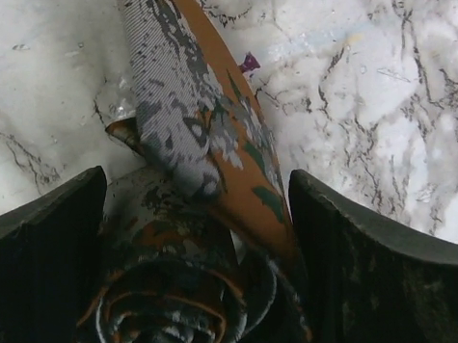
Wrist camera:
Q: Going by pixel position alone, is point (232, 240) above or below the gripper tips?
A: below
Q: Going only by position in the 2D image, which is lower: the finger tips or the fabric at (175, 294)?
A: the fabric at (175, 294)
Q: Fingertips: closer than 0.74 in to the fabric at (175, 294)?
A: no
